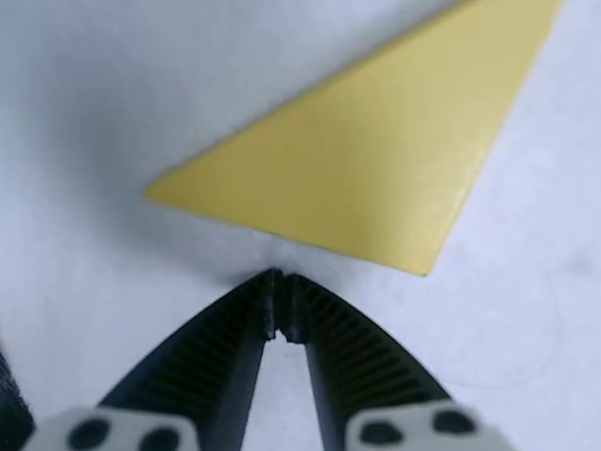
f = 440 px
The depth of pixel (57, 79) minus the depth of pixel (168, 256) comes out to -2 cm.
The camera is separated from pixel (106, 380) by 15 cm.
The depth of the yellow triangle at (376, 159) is 11 cm.
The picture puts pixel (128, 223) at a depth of 13 cm.
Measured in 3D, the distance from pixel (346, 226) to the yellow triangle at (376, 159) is 2 cm.
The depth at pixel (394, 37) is 10 cm.
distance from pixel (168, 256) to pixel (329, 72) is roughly 7 cm
